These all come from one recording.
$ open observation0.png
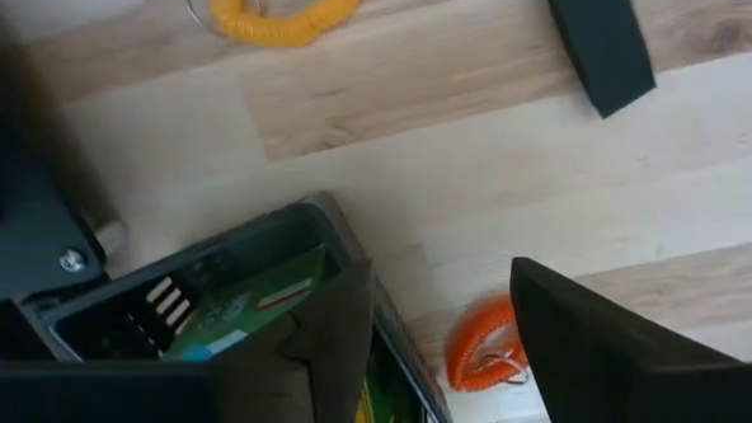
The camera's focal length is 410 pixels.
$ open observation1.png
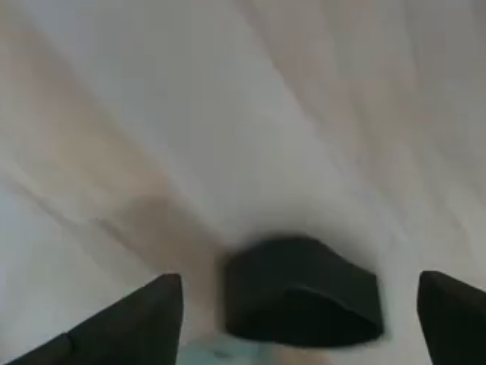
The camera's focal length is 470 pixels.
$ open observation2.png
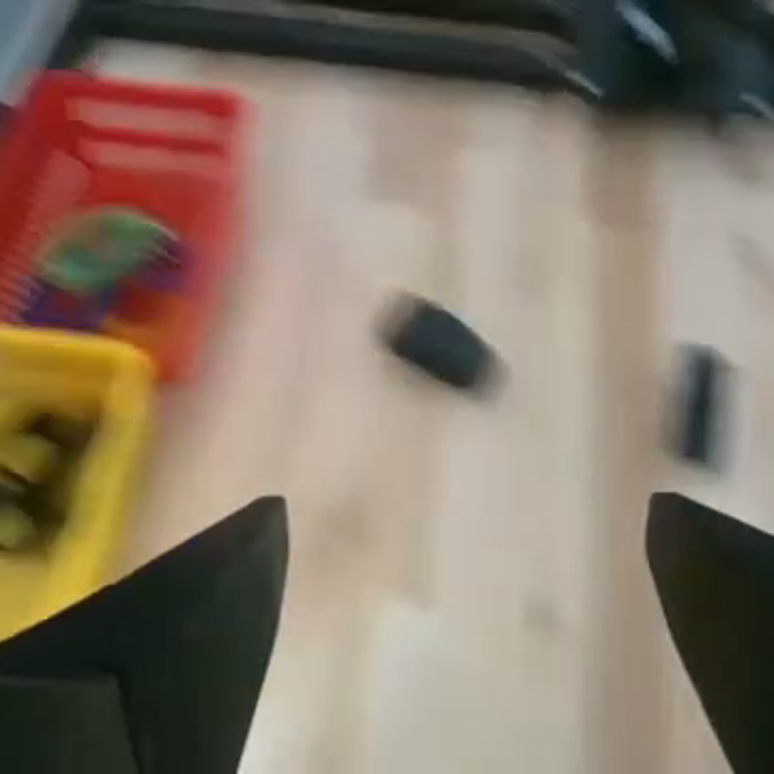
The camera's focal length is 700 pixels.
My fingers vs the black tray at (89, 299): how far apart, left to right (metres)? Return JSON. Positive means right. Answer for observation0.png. {"right_m": -0.118}
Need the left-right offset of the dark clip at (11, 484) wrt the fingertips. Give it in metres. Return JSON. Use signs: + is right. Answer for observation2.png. {"right_m": -0.180}
